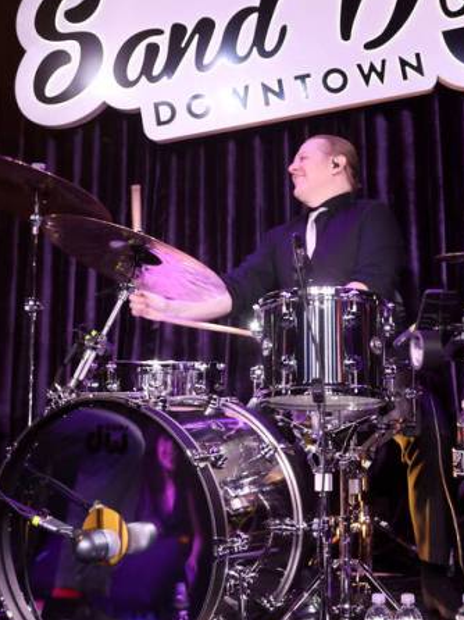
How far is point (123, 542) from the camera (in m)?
4.219
